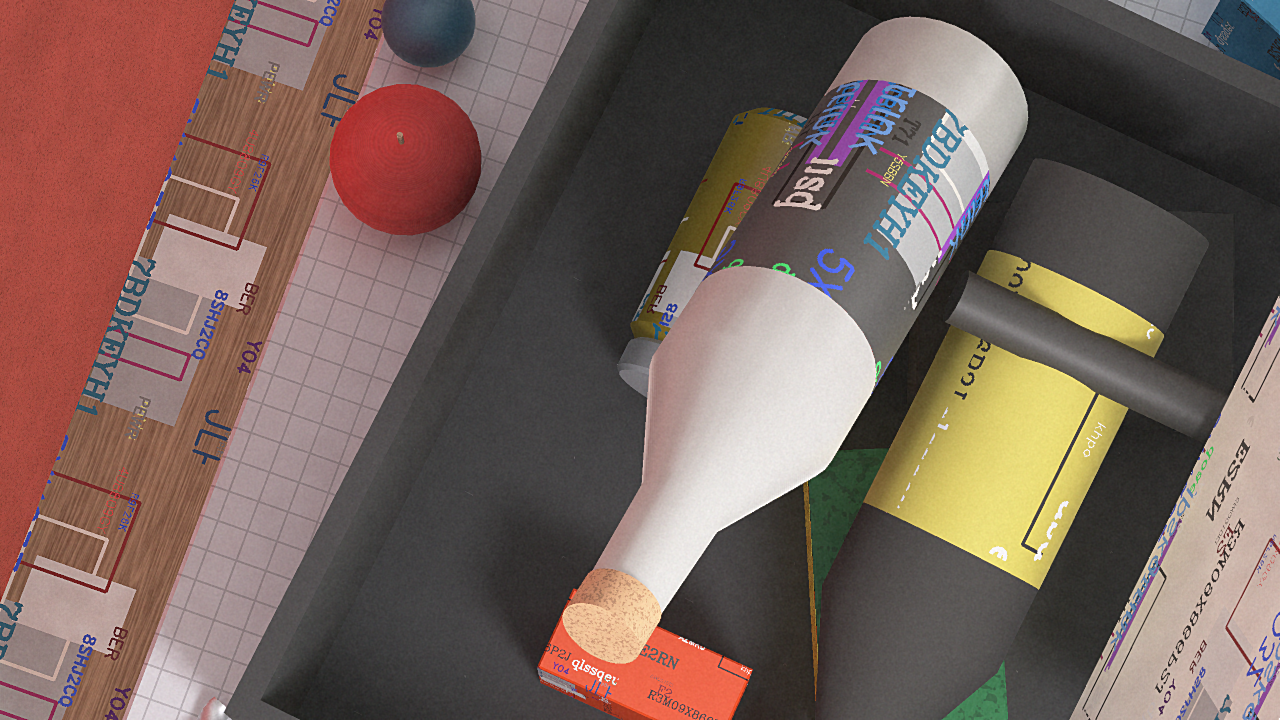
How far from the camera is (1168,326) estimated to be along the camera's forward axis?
132.2 centimetres

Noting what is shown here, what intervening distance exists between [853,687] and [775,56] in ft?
0.969

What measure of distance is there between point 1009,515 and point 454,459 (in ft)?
0.822

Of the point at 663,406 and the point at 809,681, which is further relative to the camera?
the point at 809,681

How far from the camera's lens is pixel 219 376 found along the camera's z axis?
211.8cm

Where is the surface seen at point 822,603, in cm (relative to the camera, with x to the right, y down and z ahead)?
(7.1, 9.5, 131.9)

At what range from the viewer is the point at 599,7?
132.9 cm

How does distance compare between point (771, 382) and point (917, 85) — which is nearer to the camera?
point (771, 382)

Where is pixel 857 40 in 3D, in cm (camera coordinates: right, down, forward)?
(9.3, -13.6, 144.9)

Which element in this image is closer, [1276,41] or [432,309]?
[432,309]

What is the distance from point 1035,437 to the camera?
1288 mm

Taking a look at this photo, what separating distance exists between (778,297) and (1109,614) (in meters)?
0.256

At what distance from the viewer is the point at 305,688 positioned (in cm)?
137.9

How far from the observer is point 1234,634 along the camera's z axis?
118.6 centimetres

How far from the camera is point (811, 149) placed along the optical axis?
1290mm

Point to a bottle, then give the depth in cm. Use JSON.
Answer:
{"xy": [805, 307], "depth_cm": 123.1}

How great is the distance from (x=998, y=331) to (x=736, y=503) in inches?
5.43

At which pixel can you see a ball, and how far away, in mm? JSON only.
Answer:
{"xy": [428, 30], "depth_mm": 1413}

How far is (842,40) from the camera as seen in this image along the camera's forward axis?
1449 mm
